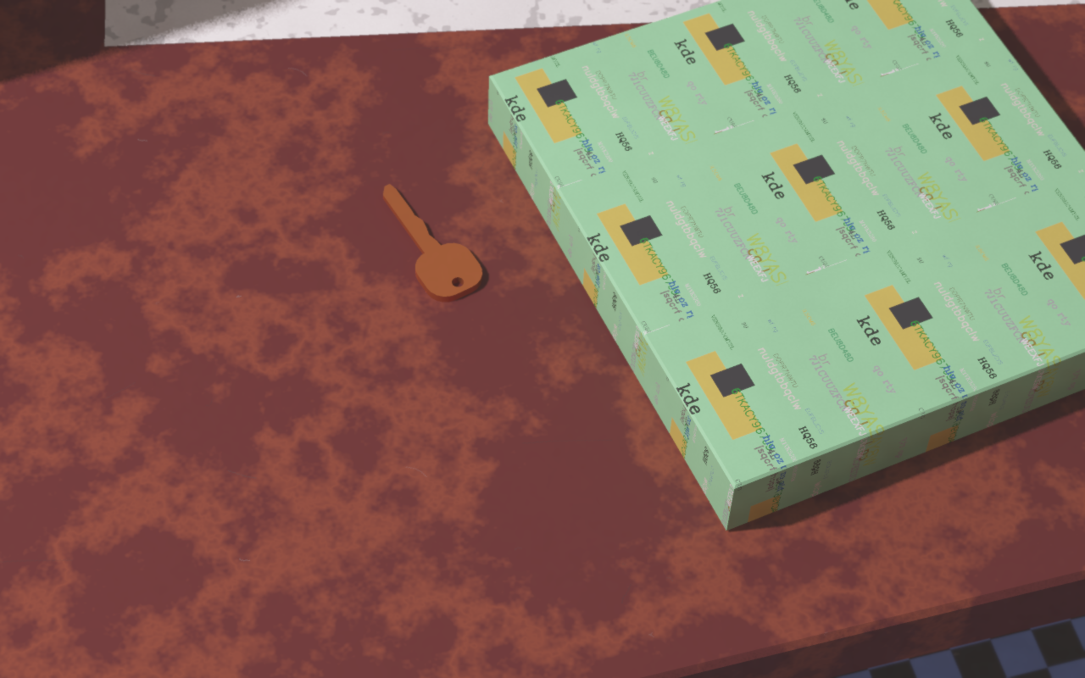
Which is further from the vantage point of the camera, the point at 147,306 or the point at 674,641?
the point at 147,306

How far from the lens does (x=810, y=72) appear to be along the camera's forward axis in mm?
813

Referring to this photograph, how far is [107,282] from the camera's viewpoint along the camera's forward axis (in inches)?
30.92

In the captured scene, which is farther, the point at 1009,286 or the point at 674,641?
the point at 1009,286

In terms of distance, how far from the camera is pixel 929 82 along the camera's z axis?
2.664 ft

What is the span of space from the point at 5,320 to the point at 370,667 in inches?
6.84

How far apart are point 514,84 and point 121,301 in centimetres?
14.9

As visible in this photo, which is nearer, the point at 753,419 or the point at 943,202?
the point at 753,419

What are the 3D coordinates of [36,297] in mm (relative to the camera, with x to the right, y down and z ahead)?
(-165, -14, 781)

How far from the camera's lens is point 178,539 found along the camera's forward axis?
2.398 feet

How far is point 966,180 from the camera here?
0.79 m

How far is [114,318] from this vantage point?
2.550 feet

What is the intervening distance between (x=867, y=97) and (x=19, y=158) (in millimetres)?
288

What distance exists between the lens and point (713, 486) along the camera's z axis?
0.73 meters

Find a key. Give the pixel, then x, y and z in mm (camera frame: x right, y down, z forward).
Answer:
[436, 257], at (-35, -27, 792)

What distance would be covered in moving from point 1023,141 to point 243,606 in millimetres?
300

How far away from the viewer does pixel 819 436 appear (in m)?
0.73

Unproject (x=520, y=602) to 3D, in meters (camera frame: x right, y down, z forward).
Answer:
(-0.007, 0.079, 0.722)
